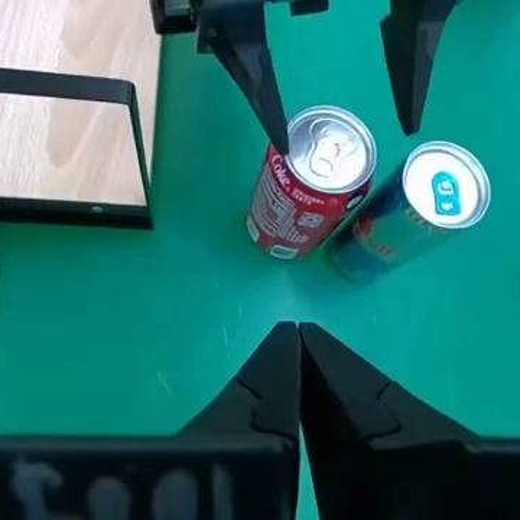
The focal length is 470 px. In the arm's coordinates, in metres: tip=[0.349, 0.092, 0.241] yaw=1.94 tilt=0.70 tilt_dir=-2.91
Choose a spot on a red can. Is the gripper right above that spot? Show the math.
Red can: pixel (308, 182)
Where the gripper would land: (229, 398)
Gap right in the image ≈ 0.032 m
Gap up in the image ≈ 0.109 m
Image right, in the arm's axes = (cos(yaw), sin(yaw)) = (cos(1.94), sin(1.94)) = (-0.361, 0.933)
Image up, in the arm's axes = (-sin(yaw), cos(yaw)) = (-0.933, -0.361)
Move = gap right * image right + gap up * image up = 0.032 * (-0.361, 0.933) + 0.109 * (-0.933, -0.361) = (-0.113, -0.009) m
Goal = tip + move = (0.349, 0.092) + (-0.113, -0.009) = (0.236, 0.083) m
Length of the move = sqrt((-0.113)^2 + (-0.009)^2) = 0.113 m
Lined up (within 0.02 m)? 0.113 >= 0.02, so no
